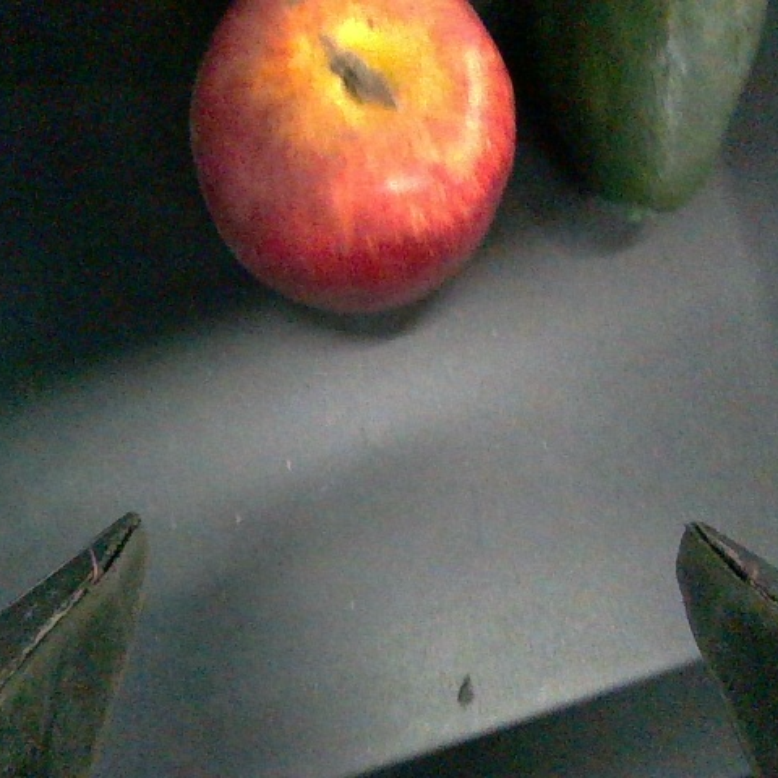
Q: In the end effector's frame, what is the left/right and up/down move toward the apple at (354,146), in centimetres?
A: 0.9 cm to the left; 4.9 cm up
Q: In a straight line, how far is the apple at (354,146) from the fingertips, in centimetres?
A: approx. 7.4 cm
